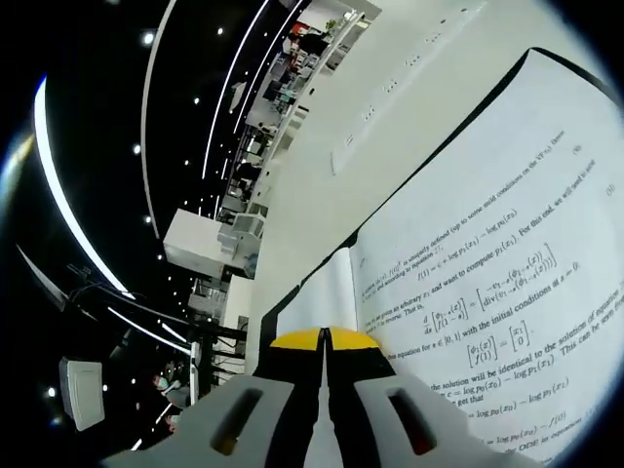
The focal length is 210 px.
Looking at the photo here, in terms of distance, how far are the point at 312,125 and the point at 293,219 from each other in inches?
12.52

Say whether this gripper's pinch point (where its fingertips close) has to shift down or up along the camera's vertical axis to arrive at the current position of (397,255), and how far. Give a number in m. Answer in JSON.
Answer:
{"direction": "up", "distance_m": 0.053}

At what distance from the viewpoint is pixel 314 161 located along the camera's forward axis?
0.35m

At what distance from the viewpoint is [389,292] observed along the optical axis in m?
0.09

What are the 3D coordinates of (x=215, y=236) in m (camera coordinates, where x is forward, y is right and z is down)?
(3.956, -2.212, -0.042)

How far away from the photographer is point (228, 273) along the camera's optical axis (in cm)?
404.1

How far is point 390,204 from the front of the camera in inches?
4.29

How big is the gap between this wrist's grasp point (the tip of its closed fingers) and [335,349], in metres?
0.04

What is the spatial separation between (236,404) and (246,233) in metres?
3.42

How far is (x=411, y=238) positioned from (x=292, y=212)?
0.31 metres

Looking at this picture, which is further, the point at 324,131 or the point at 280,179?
the point at 280,179

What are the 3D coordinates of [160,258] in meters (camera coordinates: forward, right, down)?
(3.628, -3.649, 0.466)

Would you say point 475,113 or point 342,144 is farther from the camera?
point 342,144

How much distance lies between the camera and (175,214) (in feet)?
12.53

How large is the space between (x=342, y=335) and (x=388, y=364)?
0.03m

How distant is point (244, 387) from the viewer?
50mm

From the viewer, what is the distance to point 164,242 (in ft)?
11.28

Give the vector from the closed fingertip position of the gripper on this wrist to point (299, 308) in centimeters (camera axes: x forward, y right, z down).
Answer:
(7.4, -2.5, 0.9)

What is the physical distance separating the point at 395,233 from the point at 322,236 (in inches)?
4.89

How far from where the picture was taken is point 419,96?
0.12m

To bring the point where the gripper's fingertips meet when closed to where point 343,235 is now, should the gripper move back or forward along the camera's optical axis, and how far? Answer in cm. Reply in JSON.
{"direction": "forward", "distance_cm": 5.0}

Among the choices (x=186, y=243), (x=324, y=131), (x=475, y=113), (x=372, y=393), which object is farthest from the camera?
(x=186, y=243)

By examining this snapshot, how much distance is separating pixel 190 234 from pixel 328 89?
14.134ft

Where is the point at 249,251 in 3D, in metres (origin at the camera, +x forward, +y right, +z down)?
(3.656, -1.326, 0.235)

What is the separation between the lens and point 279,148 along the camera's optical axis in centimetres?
240.9

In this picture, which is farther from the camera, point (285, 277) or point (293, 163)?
point (293, 163)

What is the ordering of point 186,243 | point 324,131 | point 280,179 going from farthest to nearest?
1. point 186,243
2. point 280,179
3. point 324,131
